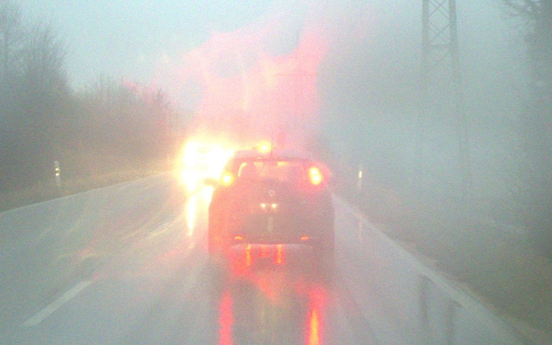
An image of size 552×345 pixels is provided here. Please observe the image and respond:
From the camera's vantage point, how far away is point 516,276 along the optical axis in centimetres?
1609

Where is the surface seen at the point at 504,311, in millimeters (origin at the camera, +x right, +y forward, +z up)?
(2265, 14101, -1364)

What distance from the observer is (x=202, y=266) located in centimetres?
1749

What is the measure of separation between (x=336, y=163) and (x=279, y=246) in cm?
130

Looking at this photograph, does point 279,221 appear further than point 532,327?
Yes

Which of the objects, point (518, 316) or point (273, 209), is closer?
point (518, 316)

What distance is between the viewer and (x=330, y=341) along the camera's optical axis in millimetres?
17599

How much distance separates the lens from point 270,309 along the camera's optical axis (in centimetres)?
1759

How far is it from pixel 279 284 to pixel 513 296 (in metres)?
4.07

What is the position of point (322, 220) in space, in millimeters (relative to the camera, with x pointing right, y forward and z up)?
(573, 17602, -586)

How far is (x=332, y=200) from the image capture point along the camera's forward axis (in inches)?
694

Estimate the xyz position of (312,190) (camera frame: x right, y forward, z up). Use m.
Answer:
(0.44, 17.54, -0.22)

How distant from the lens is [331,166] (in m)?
17.8

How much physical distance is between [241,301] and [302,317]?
2.54ft

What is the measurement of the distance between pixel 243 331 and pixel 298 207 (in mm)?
1649

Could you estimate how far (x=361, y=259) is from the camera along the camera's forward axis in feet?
57.2

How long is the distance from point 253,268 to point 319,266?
819 mm

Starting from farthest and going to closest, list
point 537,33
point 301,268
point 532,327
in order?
1. point 537,33
2. point 301,268
3. point 532,327

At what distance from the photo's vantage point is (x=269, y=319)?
17550 millimetres

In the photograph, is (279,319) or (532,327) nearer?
(532,327)

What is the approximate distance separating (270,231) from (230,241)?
1.66 feet

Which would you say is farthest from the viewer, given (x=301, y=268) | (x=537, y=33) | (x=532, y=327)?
(x=537, y=33)

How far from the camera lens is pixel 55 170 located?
44.5m
